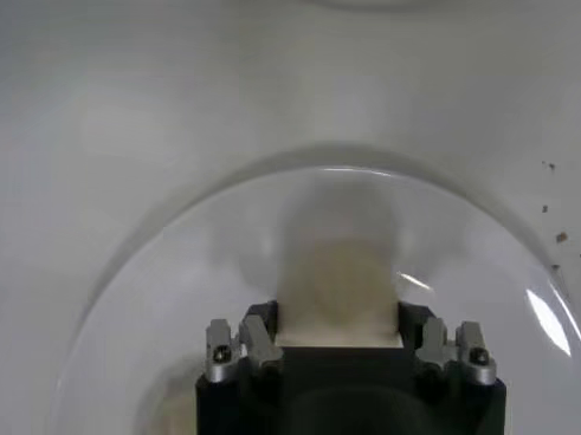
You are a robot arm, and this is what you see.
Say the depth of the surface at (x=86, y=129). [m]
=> ~0.268m.
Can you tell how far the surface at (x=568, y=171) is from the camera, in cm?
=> ~25.9cm.
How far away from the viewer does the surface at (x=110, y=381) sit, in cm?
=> ~23.5cm.
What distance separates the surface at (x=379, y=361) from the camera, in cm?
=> ~15.6cm.
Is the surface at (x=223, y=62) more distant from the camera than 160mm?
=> Yes.
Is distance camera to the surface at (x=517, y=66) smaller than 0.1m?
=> No.
